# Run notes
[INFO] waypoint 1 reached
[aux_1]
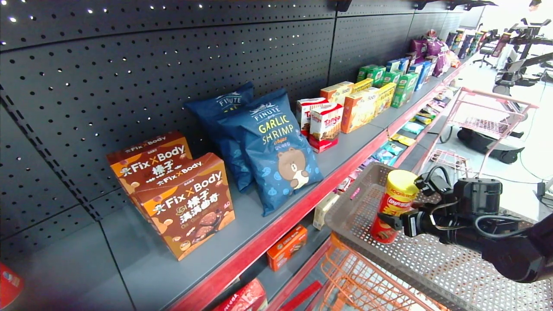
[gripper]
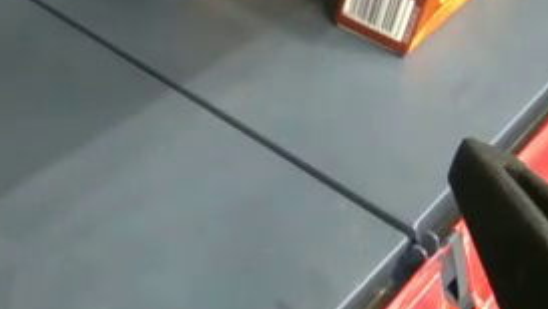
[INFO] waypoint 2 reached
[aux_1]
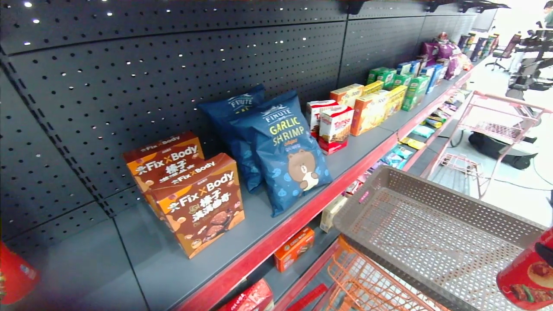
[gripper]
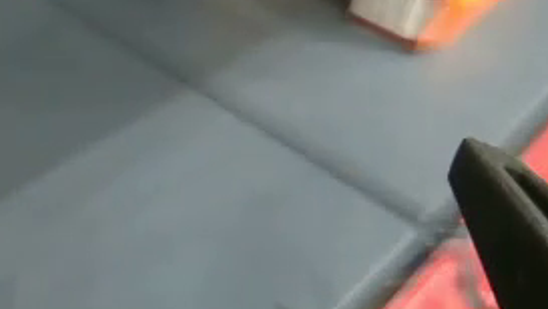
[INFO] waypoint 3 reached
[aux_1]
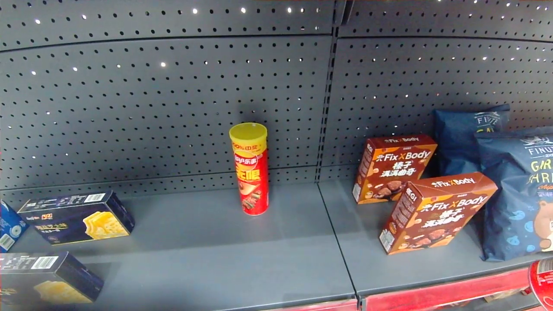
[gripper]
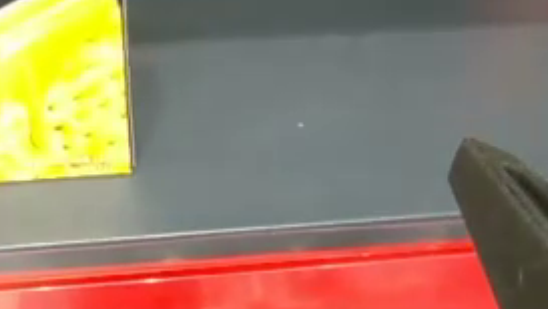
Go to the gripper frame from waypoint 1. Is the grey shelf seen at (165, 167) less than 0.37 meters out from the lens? yes
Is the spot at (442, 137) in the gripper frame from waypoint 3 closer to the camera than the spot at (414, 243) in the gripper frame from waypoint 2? no
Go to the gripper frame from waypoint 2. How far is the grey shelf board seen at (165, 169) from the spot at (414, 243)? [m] about 0.098 meters
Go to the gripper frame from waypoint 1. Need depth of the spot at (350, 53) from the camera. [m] about 0.330 meters
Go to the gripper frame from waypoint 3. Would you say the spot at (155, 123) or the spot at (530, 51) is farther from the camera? the spot at (530, 51)
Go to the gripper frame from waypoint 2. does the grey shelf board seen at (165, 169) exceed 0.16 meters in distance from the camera yes
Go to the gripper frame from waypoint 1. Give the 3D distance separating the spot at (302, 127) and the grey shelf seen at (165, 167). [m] about 0.064 meters
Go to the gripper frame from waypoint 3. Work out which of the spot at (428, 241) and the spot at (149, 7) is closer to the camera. the spot at (428, 241)
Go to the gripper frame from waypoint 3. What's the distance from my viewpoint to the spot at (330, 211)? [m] about 0.255 meters
